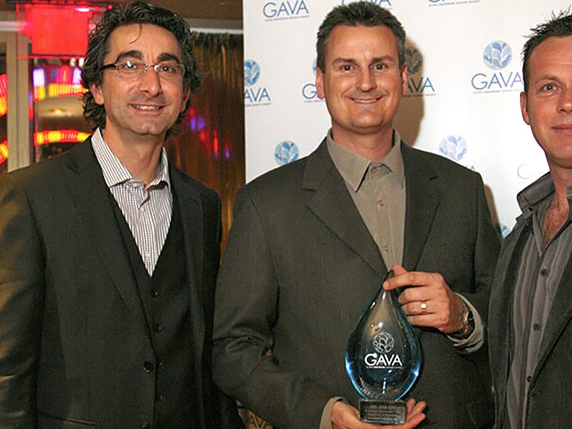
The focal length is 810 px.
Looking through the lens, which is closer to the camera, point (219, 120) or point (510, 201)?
point (510, 201)

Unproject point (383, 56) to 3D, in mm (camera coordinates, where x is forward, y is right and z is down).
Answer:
(2309, 279, -452)

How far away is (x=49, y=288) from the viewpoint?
219 cm

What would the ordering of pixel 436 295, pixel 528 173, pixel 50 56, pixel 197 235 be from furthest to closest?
1. pixel 50 56
2. pixel 528 173
3. pixel 197 235
4. pixel 436 295

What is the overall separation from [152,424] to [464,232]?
1.02 meters

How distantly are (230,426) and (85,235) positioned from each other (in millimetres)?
787

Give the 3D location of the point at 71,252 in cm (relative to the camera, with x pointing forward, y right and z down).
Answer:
(221, -58, 10)

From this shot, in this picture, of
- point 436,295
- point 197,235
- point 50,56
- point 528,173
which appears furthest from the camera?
point 50,56

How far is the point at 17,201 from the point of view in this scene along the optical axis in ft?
7.16

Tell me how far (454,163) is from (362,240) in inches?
17.5

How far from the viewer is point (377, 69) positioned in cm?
230

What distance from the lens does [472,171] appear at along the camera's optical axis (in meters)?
2.39

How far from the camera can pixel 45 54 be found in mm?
5667

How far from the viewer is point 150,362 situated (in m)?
2.23

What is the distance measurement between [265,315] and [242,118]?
16.9ft

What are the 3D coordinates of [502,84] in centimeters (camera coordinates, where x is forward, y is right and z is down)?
(306, 83, -50)

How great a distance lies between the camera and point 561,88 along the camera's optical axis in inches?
77.1

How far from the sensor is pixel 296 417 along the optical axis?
2075mm

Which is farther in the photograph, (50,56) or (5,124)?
(5,124)

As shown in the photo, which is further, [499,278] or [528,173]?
[528,173]

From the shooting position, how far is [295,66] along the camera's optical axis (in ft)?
10.4

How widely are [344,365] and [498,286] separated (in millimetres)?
457

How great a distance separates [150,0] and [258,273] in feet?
15.8
